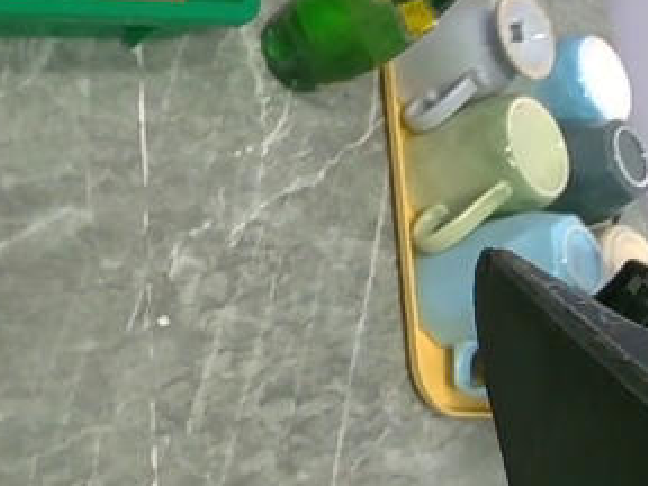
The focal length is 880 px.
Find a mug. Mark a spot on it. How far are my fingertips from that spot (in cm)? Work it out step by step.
Where the fingertips would meet: at (222, 261), depth ≈ 14.9 cm
Mug: at (498, 160), depth ≈ 57.8 cm
Ahead = object depth - fingertip depth = 57.8 - 14.9 = 42.9 cm
Right of the fingertips ≈ 16.4 cm
Down from the fingertips ≈ -1.5 cm
Distance = √(ahead² + right² + down²) = √(42.9² + 16.4² + (-1.5)²) = 46.0 cm
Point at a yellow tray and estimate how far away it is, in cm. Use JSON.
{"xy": [428, 358], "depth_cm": 59.7}
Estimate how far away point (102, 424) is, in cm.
43.5
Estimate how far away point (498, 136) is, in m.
0.582
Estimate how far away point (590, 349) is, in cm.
9.7
